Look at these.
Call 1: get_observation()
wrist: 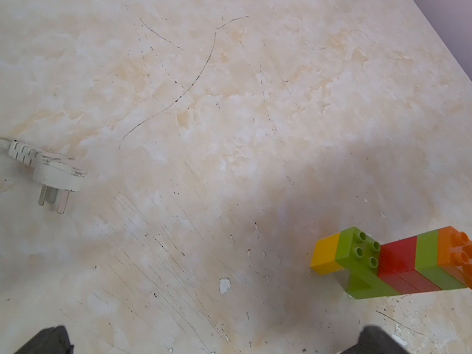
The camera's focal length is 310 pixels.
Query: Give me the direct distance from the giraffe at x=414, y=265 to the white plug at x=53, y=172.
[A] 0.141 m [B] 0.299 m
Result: [B]
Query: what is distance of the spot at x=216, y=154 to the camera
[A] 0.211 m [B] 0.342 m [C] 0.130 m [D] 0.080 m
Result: [B]
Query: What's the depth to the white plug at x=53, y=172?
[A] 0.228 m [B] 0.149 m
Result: [A]
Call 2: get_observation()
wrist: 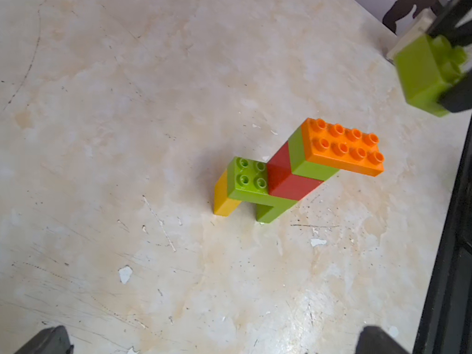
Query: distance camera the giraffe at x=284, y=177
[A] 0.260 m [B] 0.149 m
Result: [A]
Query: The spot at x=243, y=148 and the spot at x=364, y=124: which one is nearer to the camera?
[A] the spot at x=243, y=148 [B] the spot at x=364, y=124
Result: [A]
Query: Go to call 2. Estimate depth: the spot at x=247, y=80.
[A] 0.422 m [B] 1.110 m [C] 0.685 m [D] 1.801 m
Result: [A]
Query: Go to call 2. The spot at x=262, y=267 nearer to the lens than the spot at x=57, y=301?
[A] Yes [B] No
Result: [B]
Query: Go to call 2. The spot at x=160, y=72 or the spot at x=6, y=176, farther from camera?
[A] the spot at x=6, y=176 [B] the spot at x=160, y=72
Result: [B]
